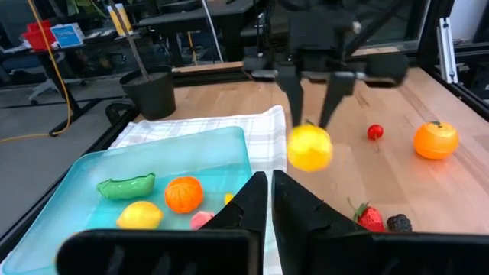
Euclidean distance to the yellow fruit at (141, 216) from fingertips: 24.7 centimetres.
wrist-cam end effector alignment to the green pod at (131, 188): Left by 17.9 centimetres; down by 13.4 centimetres.
the green pod at (131, 188) ahead of fingertips along the tool axis: 21.8 centimetres.
